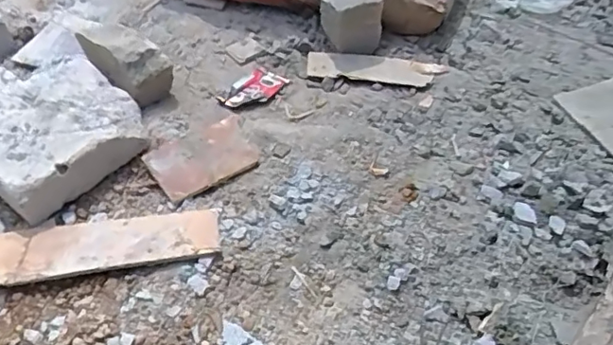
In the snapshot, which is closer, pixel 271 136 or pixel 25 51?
pixel 271 136

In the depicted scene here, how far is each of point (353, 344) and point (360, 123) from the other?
0.363 m

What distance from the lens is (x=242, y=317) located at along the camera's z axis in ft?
2.243

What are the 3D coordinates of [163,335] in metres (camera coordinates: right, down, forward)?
(-0.166, 0.188, 0.667)

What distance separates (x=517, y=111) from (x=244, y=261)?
49.9cm

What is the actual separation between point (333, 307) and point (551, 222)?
1.032 ft

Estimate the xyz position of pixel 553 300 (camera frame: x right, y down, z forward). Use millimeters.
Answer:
(300, 156, 702)

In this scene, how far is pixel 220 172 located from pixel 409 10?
44.9 centimetres

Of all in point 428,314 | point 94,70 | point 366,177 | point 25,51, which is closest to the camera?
point 428,314

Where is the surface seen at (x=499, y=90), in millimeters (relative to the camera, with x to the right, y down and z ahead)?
(318, -134, 949)

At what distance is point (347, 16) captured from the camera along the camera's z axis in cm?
96.5

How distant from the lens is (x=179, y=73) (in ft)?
3.229

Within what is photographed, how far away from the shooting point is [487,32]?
1.049 metres

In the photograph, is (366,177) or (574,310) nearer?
(574,310)

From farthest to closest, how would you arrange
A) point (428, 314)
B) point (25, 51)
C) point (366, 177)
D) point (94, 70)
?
point (25, 51) → point (94, 70) → point (366, 177) → point (428, 314)

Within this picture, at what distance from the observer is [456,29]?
3.493 ft

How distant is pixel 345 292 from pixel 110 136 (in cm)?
38.9

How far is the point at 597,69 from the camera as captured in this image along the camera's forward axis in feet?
3.222

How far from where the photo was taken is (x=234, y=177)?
32.58 inches

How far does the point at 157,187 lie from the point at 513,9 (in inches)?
29.20

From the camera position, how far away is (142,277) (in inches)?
28.38

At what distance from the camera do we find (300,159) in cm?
84.5

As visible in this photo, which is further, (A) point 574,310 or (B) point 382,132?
(B) point 382,132
